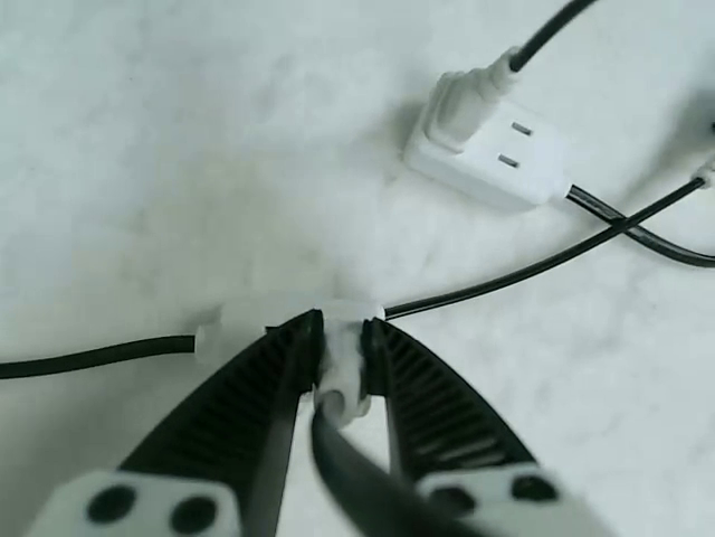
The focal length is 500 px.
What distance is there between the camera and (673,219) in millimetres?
191

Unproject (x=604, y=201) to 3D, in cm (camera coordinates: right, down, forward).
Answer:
(8.9, -2.5, 19.1)

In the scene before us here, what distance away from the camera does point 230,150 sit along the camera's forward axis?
18.4 centimetres

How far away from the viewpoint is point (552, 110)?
19.5 cm

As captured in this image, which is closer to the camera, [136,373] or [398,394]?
[398,394]

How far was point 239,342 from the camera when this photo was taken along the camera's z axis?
0.526 feet

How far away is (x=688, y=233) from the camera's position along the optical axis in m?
0.191

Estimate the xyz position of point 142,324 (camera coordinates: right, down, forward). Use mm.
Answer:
(-76, 19, 170)

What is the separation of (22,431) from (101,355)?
33 mm

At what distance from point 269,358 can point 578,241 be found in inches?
5.05

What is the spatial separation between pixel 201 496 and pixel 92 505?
0.049ft

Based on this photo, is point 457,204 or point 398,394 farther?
point 457,204

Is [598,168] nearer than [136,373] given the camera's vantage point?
No

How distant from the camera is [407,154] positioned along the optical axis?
184 mm

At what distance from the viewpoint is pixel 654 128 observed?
0.197m

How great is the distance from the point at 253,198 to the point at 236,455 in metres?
0.113

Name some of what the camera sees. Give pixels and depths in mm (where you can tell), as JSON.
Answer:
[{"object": "outlet socket", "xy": [491, 151], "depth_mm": 175}, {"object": "black cord", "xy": [91, 358]}, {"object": "white plug", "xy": [339, 370], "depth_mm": 121}]

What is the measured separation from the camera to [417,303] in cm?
17.8
